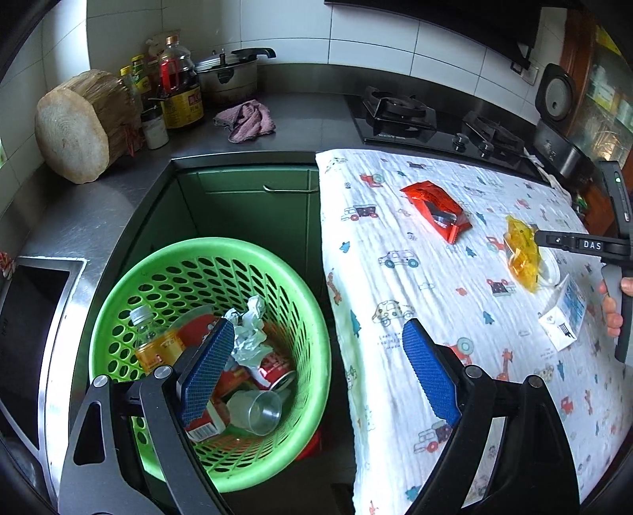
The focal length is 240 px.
Out of the surface at column 155, row 229 and the yellow wrapper at column 522, row 253, which one is the farther away? -> surface at column 155, row 229
Estimate how far from the lens the green basket at column 312, row 317 is. Report lengths in centimeters. Leave out the unit. -> 22.0
What distance is there between the yellow wrapper at column 522, row 253 and the pink rag at column 245, row 123, in centimeters? Leave out the unit. -> 60.4
